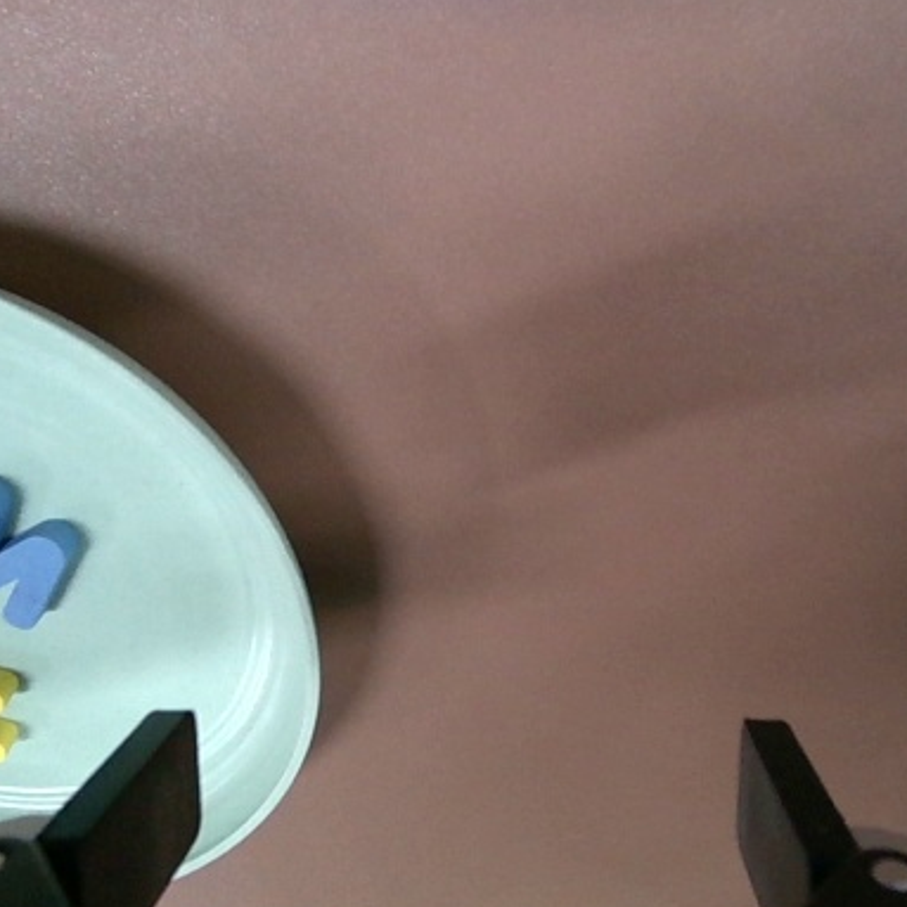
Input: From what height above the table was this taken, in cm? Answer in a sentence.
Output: The lens's height over the table is 20.7 centimeters.
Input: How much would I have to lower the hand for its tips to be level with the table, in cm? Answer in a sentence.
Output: The fingertips are 8.6 centimeters off the table.
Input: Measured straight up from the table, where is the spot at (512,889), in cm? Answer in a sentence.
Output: The spot at (512,889) is 0.0 centimeters above the table.
